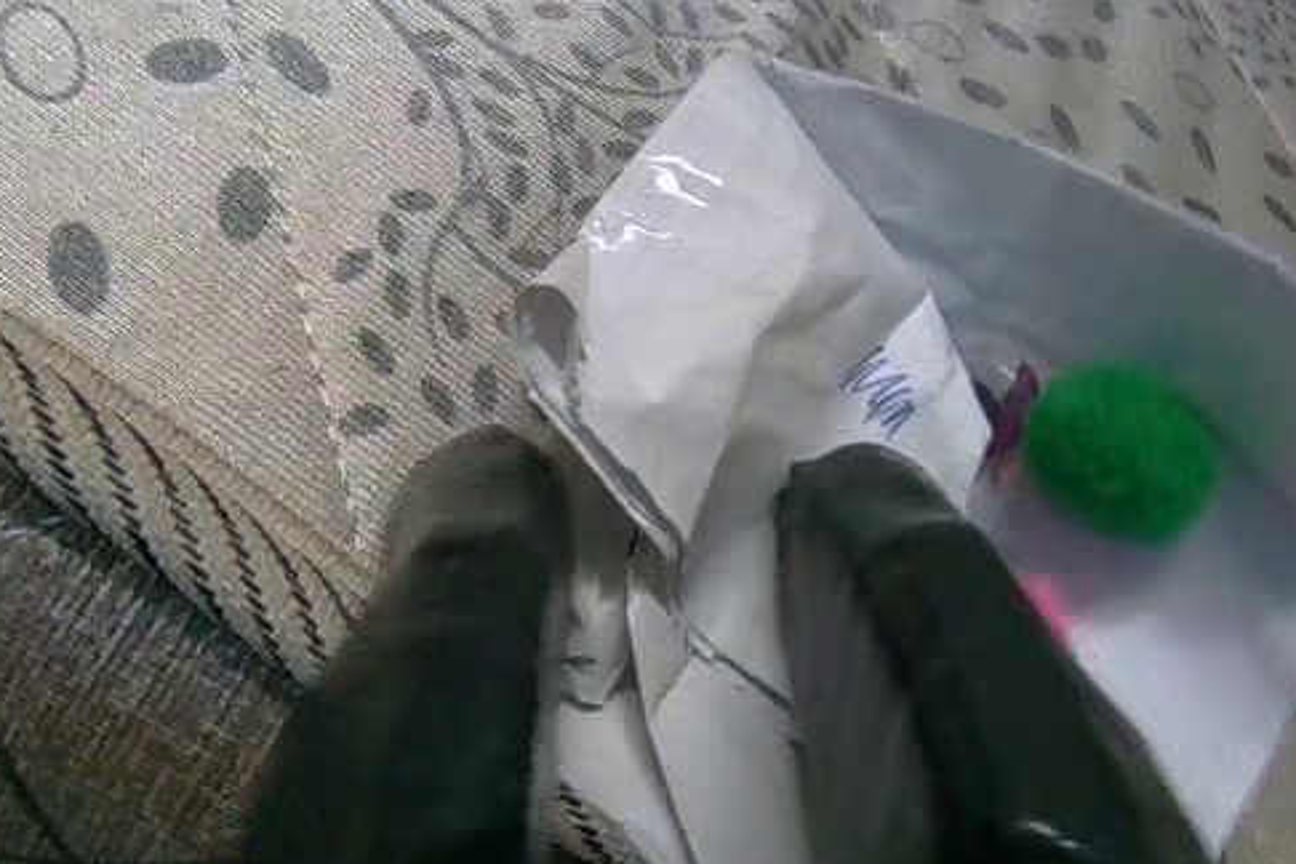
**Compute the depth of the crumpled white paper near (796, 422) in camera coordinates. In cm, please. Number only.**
11.4

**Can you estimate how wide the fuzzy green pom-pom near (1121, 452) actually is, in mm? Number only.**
19

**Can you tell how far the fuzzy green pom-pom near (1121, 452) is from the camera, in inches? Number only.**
4.1

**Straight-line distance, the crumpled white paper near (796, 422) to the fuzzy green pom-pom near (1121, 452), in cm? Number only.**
3.1

